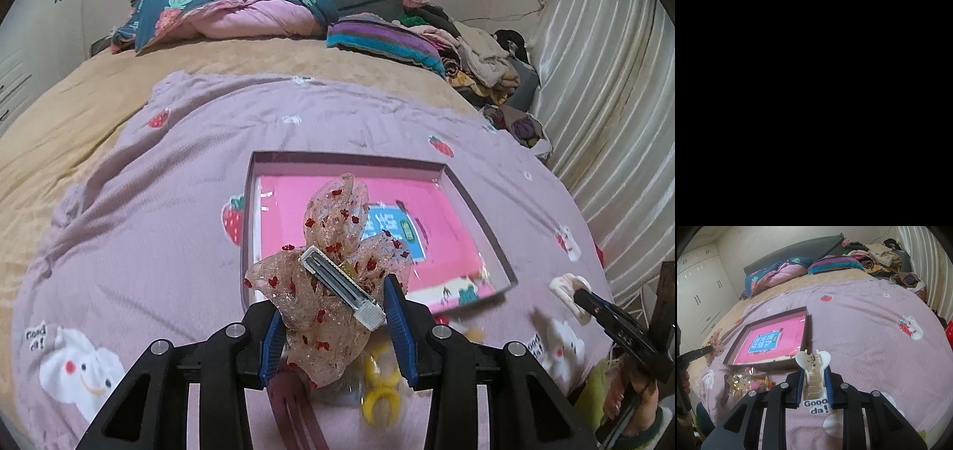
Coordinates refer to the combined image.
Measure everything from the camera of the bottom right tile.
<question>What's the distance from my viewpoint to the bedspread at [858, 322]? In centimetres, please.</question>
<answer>Looks like 28.5 cm.</answer>
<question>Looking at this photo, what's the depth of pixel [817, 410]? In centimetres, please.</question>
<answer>Close to 15.6 cm.</answer>
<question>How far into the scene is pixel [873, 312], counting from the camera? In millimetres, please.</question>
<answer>I'd say 293 mm.</answer>
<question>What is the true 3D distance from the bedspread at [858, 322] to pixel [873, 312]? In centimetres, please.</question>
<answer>Roughly 7.4 cm in a straight line.</answer>
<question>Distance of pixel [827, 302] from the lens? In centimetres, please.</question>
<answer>Approximately 41.7 cm.</answer>
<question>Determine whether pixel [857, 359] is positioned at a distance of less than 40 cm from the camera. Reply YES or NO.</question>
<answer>YES</answer>
